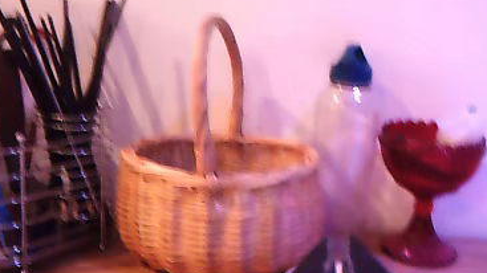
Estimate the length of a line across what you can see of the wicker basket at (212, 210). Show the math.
Real span ≈ 19.3 cm
Edges: (119, 232), (257, 138)
Span in pixels = √((257 - 119)² + (232 - 138)²) = 167 px
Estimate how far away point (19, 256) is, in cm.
58.1
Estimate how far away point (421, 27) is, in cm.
71.9
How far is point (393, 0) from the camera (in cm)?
71.0
